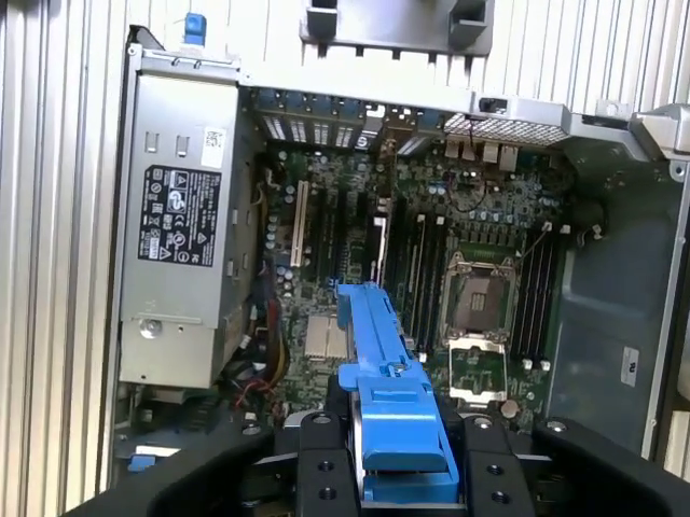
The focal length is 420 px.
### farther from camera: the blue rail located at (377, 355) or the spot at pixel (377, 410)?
the blue rail located at (377, 355)

